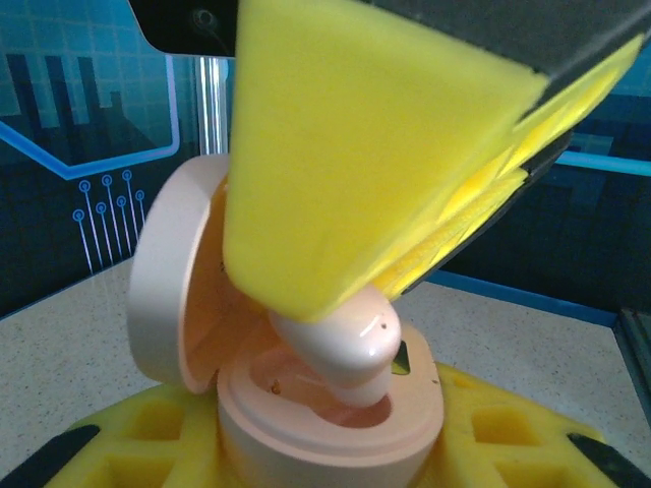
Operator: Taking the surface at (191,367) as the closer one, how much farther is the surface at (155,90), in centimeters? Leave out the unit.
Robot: 57.6
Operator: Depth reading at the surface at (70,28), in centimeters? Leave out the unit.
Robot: 50.2
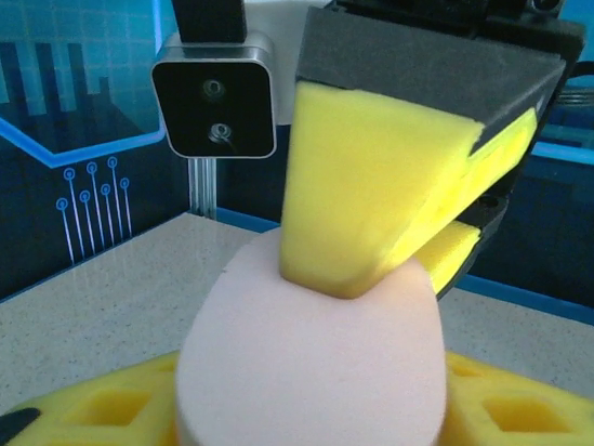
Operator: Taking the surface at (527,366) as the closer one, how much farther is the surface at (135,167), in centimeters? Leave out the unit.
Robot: 23.2
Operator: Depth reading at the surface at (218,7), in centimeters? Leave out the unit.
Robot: 13.5
